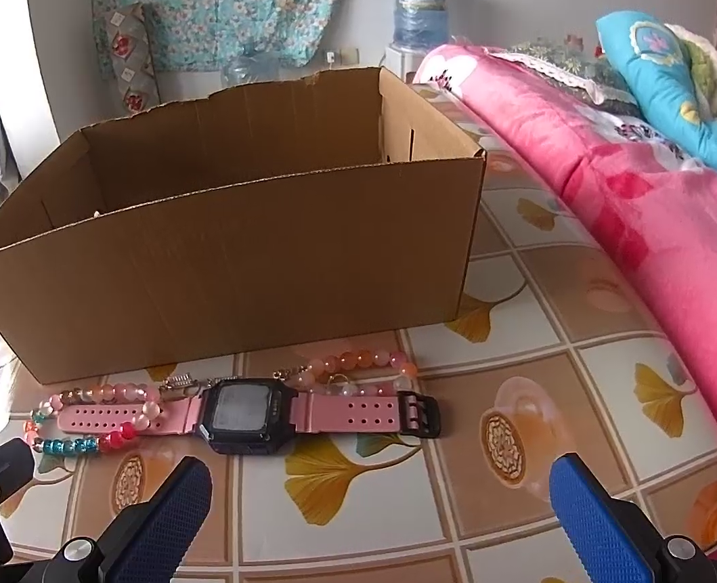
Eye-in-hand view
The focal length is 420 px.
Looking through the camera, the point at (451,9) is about 168.0 centimetres away.
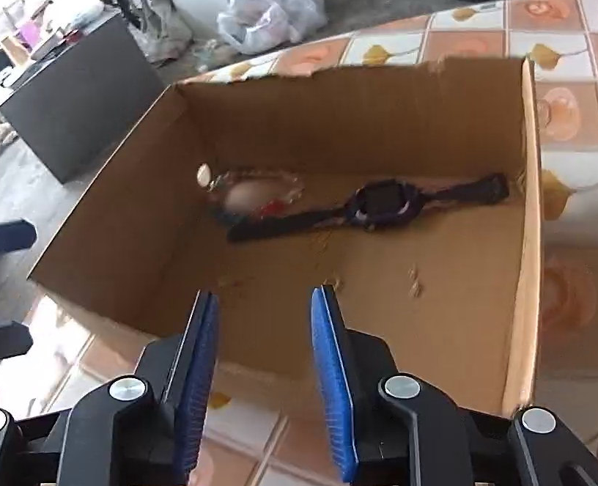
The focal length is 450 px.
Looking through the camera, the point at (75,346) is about 36.7 centimetres away.
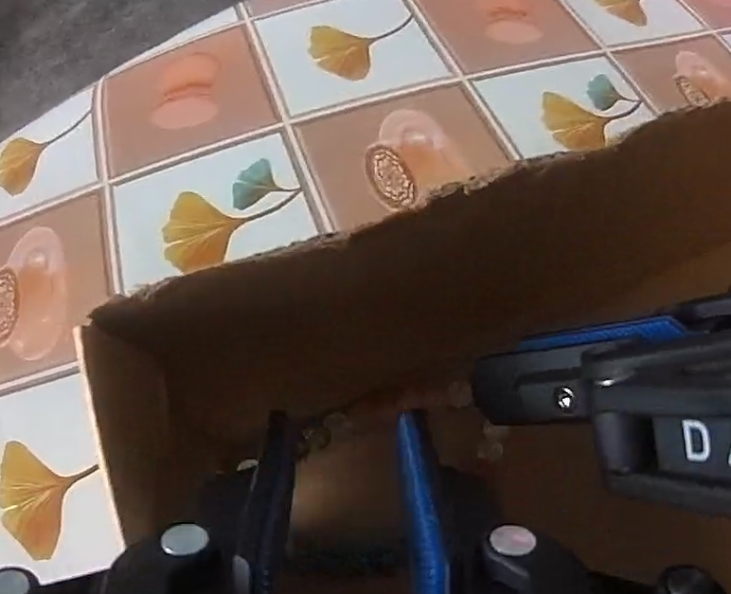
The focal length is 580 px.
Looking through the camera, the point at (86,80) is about 99.8 centimetres away.
